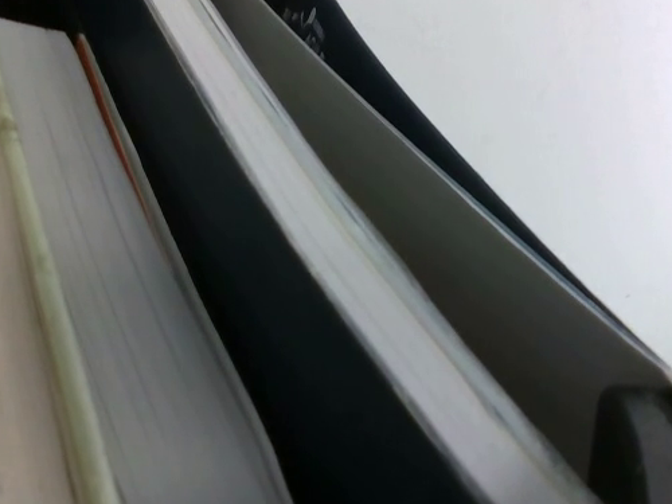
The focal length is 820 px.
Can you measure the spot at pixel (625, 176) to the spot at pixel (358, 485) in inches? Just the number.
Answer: 17.0
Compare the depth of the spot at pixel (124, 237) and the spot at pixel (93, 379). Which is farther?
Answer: spot at pixel (124, 237)
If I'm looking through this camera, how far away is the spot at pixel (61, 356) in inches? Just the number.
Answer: 4.3
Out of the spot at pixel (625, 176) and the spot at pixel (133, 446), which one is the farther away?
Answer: spot at pixel (625, 176)
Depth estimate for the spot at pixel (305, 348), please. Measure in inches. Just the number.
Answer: 4.6
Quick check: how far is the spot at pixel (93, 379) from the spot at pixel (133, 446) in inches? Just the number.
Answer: 0.5
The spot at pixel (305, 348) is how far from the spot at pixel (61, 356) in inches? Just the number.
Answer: 1.3
